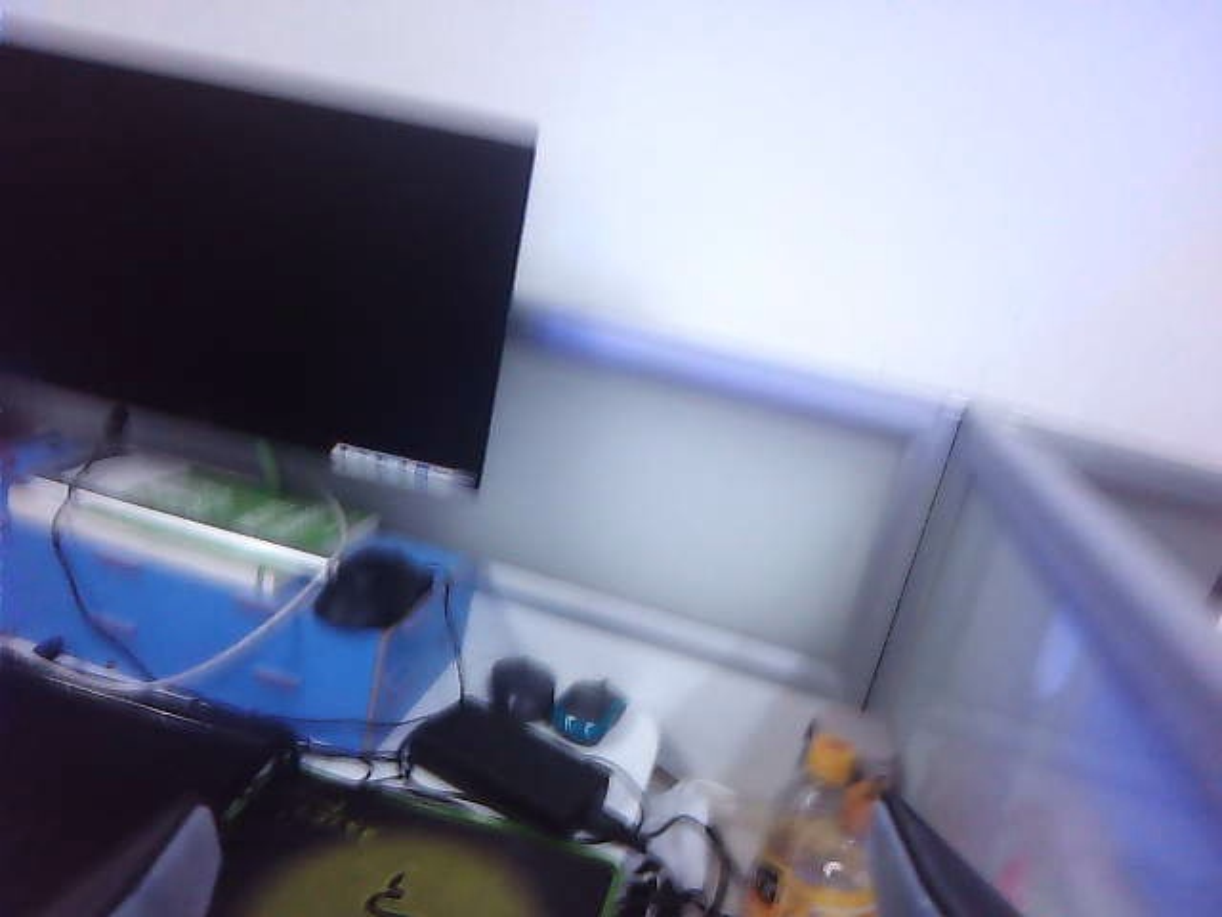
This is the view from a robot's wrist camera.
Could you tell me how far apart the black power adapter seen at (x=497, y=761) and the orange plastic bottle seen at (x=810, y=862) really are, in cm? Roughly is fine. 26 cm
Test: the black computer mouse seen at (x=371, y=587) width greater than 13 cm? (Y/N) N
